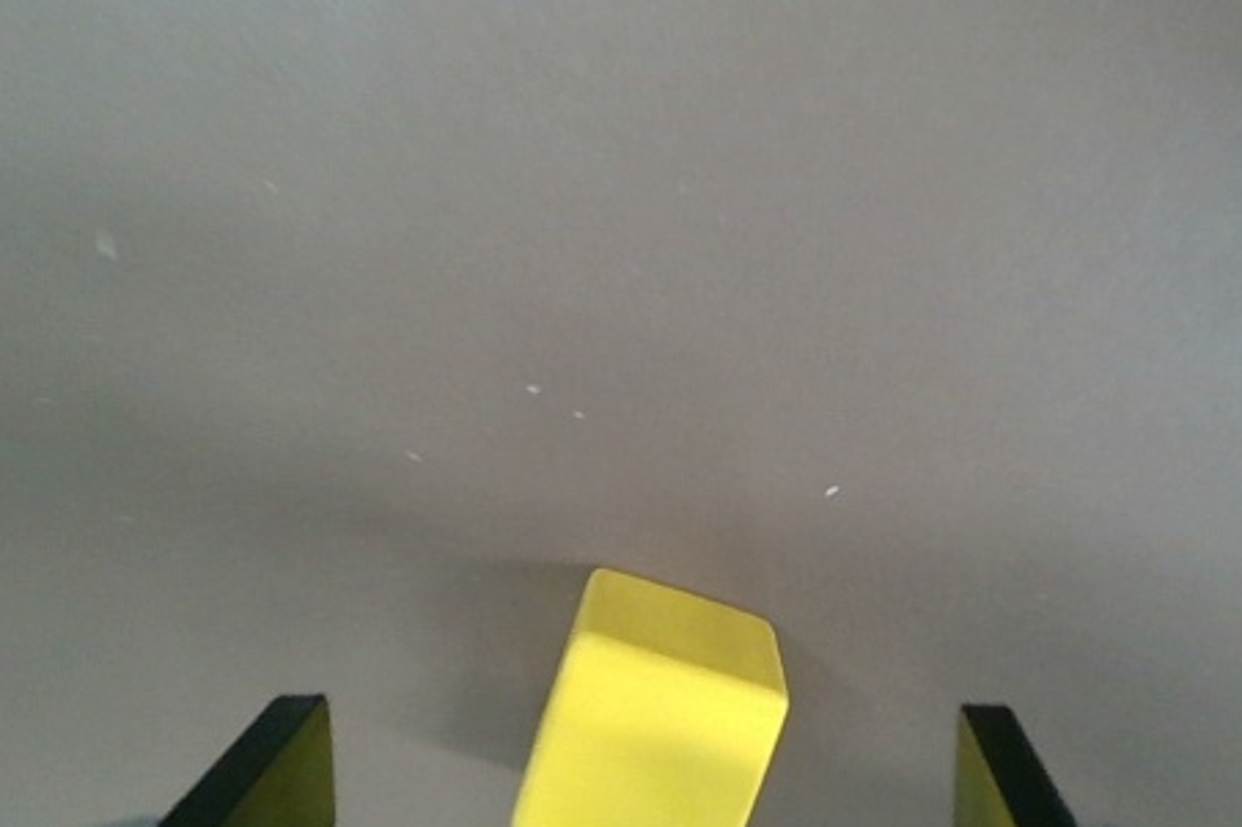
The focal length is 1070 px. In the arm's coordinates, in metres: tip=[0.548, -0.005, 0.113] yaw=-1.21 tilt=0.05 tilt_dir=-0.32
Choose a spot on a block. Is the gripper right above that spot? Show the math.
Block: pixel (655, 729)
Where the gripper would land: (665, 539)
Error right in the picture: about -0.002 m
Error up in the picture: about -0.028 m
Picture right, in the arm's axes = (cos(yaw), sin(yaw)) = (cos(-1.21), sin(-1.21)) = (0.353, -0.936)
Picture up, in the arm's axes = (-sin(yaw), cos(yaw)) = (0.936, 0.353)
Move = error right * picture right + error up * picture up = -0.002 * (0.353, -0.936) + (-0.028) * (0.936, 0.353) = (-0.027, -0.008) m
Target = tip + move = (0.548, -0.005) + (-0.027, -0.008) = (0.521, -0.013) m
Length of the move = sqrt((-0.027)^2 + (-0.008)^2) = 0.028 m
Lined up (within 0.02 m)? 0.028 >= 0.02, so no
